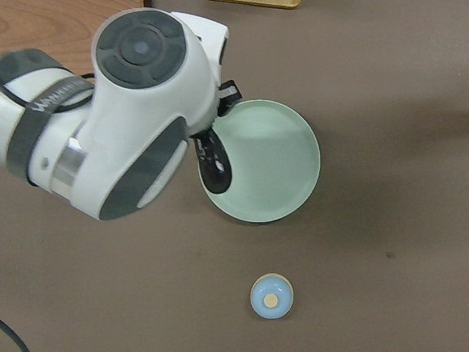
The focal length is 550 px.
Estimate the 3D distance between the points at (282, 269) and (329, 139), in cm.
21.1
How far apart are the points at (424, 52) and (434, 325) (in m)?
0.421
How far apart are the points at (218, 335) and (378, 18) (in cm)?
54.7
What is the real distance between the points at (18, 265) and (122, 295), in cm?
16.4
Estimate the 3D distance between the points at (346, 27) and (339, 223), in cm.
30.9
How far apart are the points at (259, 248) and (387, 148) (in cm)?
24.9
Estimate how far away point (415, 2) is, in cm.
87.7
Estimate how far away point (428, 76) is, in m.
0.862
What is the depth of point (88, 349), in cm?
81.7
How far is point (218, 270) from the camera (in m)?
0.839
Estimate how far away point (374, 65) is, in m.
0.859
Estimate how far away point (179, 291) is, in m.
0.837
